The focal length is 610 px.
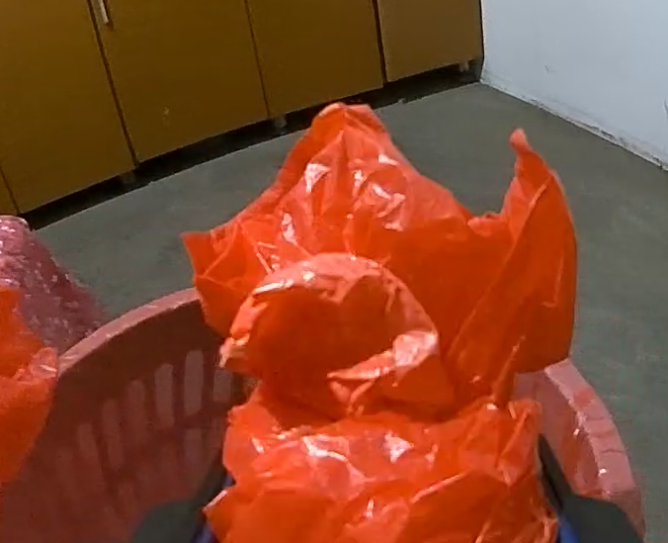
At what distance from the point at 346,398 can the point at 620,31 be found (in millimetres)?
1526

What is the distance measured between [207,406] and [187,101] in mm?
1469

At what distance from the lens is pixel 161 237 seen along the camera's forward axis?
1.46 m

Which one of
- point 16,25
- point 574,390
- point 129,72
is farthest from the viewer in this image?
point 129,72

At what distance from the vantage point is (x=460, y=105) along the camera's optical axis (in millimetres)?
1822

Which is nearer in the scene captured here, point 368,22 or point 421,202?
point 421,202

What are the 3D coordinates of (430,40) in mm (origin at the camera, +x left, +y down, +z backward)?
(-294, -738, -1823)

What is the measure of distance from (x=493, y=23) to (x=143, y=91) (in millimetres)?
1087

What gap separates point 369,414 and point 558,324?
0.04 m

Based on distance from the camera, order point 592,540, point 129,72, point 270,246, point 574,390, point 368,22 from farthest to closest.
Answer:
point 368,22
point 129,72
point 574,390
point 270,246
point 592,540

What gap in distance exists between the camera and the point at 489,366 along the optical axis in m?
0.09

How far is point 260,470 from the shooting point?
8.3 cm

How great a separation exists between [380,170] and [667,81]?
55.94 inches

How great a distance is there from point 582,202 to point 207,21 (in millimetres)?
1088

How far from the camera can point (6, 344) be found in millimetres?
142

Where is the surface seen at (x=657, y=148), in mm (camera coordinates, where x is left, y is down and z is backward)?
(-789, -313, -1329)

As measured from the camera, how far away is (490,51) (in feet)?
6.12

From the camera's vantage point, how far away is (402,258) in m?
0.09

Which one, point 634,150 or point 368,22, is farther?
point 368,22

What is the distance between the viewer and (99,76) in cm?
152.2

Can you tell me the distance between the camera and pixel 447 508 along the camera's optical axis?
0.252ft

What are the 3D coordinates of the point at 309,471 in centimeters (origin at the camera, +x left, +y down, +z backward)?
(0.4, 2.7, -8.0)

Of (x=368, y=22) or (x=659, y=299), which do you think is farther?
(x=368, y=22)
